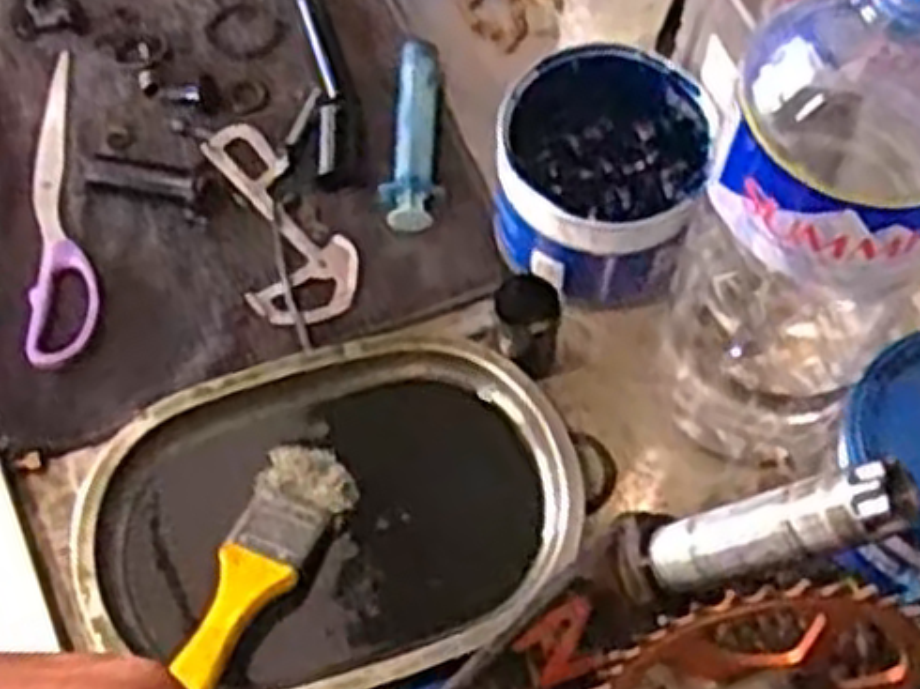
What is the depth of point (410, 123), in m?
0.699
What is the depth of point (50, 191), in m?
0.688
